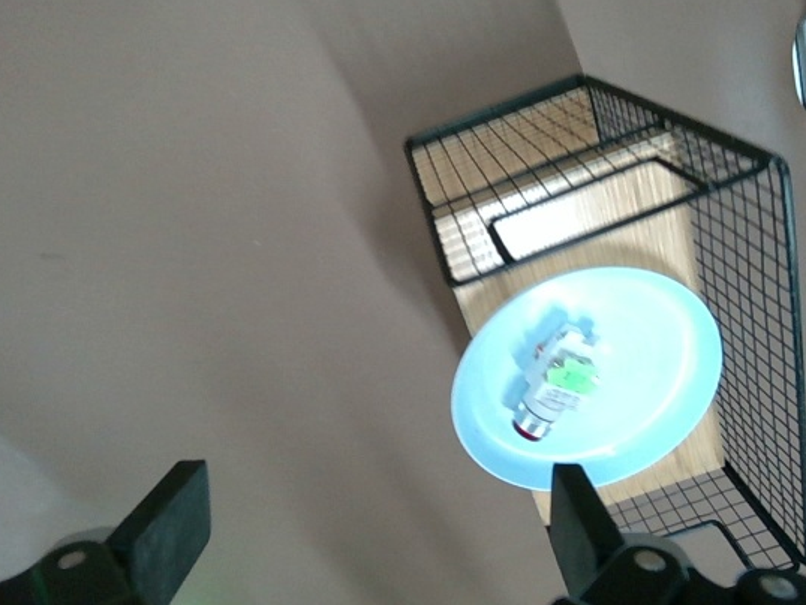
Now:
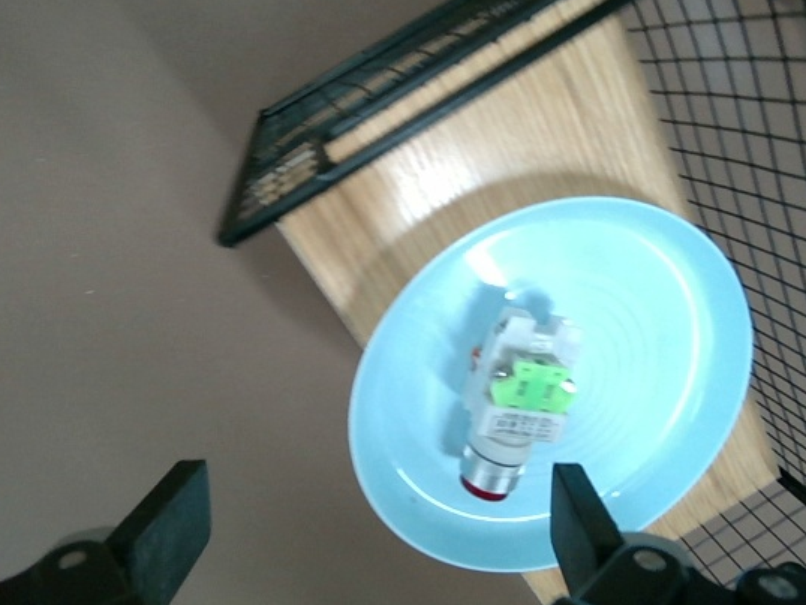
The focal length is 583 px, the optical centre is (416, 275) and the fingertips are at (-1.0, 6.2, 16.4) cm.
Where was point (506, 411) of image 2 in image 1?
[554, 387]
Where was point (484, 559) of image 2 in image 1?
[514, 476]
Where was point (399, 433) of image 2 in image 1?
[479, 387]
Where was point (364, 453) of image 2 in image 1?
[458, 396]
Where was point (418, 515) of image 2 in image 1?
[478, 441]
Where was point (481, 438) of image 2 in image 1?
[534, 400]
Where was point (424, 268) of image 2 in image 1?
[522, 293]
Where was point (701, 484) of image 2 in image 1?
[667, 459]
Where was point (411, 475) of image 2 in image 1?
[479, 414]
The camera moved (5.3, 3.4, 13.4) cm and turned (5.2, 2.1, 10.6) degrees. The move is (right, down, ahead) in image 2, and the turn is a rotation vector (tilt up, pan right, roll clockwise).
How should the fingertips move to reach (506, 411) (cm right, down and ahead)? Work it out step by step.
Same point in image 1: (554, 387)
Lens distortion: small
Without the rotation = (554, 387) rotated by (-5.2, -2.1, -10.6) degrees = (558, 416)
Parallax in x = 558 − 506 = 52 px
Pixels from centre = 558 − 416 = 142 px
Depth = (focal length × move right − pixels from centre × move ahead) ÷ parallax = (583 × 5.3 − 142 × 13.4) ÷ 52 = (3089.9 − 1902.8) ÷ 52 = 1187.1 ÷ 52 = 22.8 cm
Right of the camera = (x − centre x) × depth ÷ focal length = (506 − 416) × 22.8 ÷ 583 = 3.5 cm
Down from the camera = (y − centre y) × depth ÷ focal length = (411 − 275) × 22.8 ÷ 583 = 5.3 cm
From the fingertips = (right, down, depth) − fingertips = (3.5, 5.3, 22.8) − (-1.0, 6.2, 16.4) = (4.5, -0.9, 6.4) cm
If I closed now, would that point be between the fingertips? no
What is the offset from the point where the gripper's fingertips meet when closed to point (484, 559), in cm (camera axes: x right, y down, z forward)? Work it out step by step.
Same point in image 1: (514, 476)
Lens distortion: small
Without the rotation = (514, 476) rotated by (-5.2, -2.1, -10.6) degrees = (536, 515)
Parallax in x = 536 − 484 = 52 px
Pixels from centre = 536 − 416 = 120 px
Depth = (focal length × move right − pixels from centre × move ahead) ÷ parallax = (583 × 5.3 − 120 × 13.4) ÷ 52 = (3089.9 − 1608) ÷ 52 = 1481.9 ÷ 52 = 28.5 cm
Right of the camera = (x − centre x) × depth ÷ focal length = (484 − 416) × 28.5 ÷ 583 = 3.3 cm
Down from the camera = (y − centre y) × depth ÷ focal length = (559 − 275) × 28.5 ÷ 583 = 13.9 cm
From the fingertips = (right, down, depth) − fingertips = (3.3, 13.9, 28.5) − (-1.0, 6.2, 16.4) = (4.3, 7.7, 12.1) cm
If I closed now, would that point be between the fingertips? no
